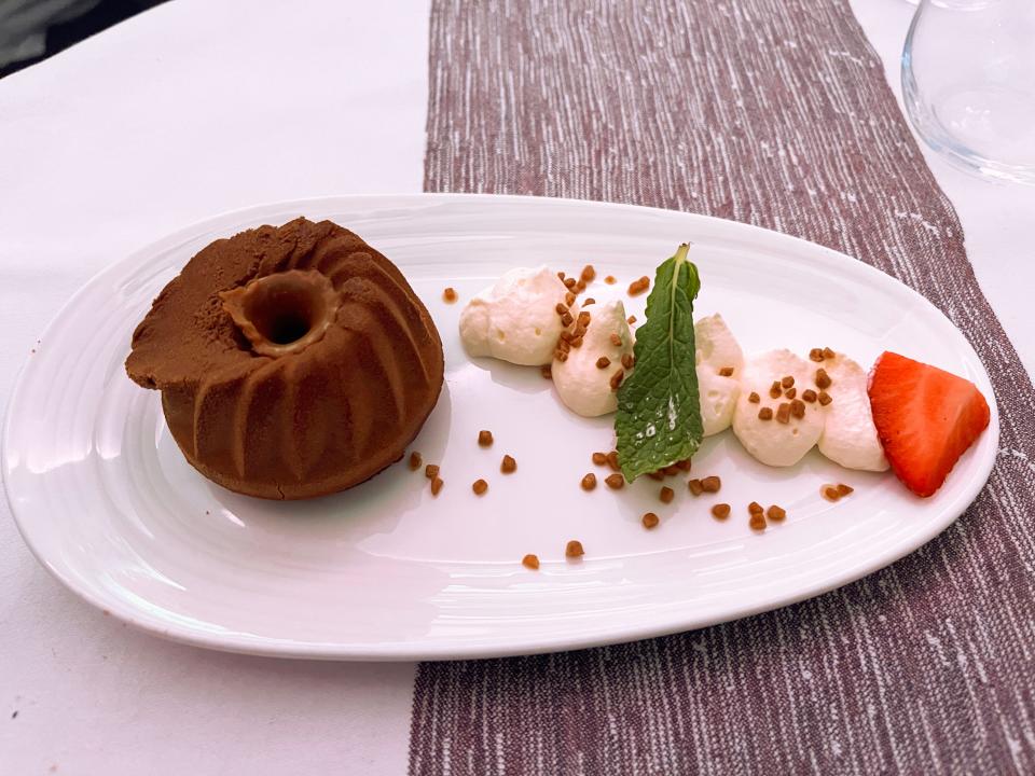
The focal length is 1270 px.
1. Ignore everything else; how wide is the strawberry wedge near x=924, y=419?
2.9 centimeters.
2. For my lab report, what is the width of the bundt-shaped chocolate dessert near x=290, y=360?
7.8 centimeters.
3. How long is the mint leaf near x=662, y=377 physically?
6.0 centimeters.
